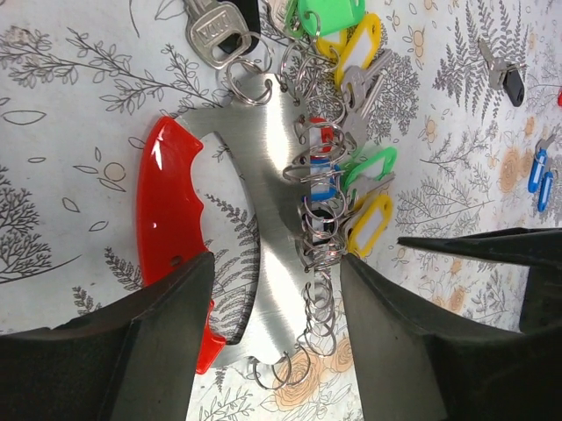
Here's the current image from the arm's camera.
Assuming identical actual sizes, which would cover more pixels: the black-tagged key near [514, 87] or the red handle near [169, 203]?
The red handle.

Suppose a calibration error shifted a marker from the black-tagged key near [514, 87] to the red handle. In which direction is the shift, left or right?
Left.

If pixel rows were numbered from the bottom of the photo upward, which of the black-tagged key near [514, 87] or the red handle would sit on a higher-numbered row?
The black-tagged key.

Which direction, right or left, is a sideways-moving arm going if it passes over the black-tagged key near [514, 87] before the red handle?
Left.

